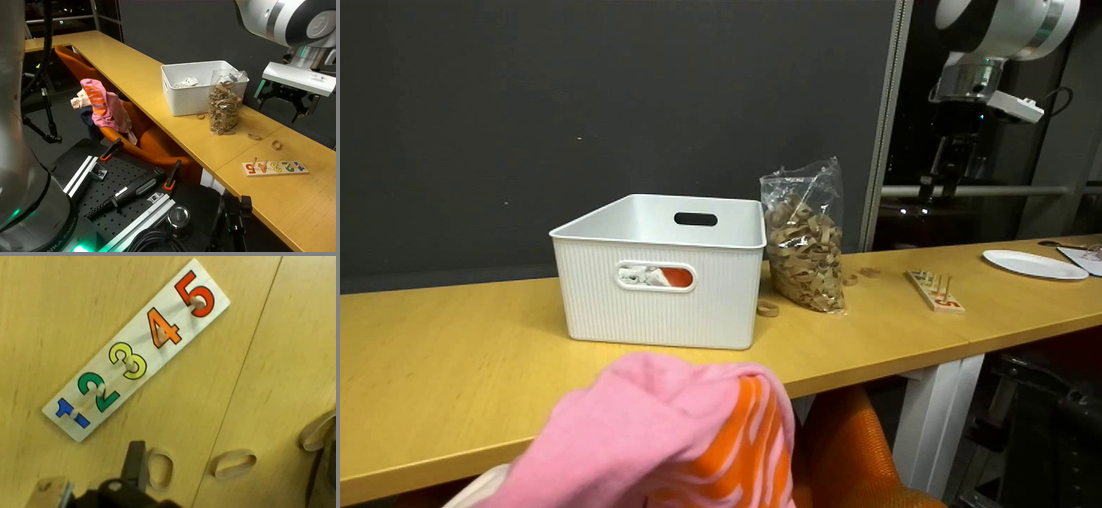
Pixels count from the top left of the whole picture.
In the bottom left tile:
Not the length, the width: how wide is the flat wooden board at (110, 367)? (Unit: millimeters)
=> That'd be about 52 millimetres.
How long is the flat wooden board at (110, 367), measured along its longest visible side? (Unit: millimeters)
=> It's about 214 millimetres long.
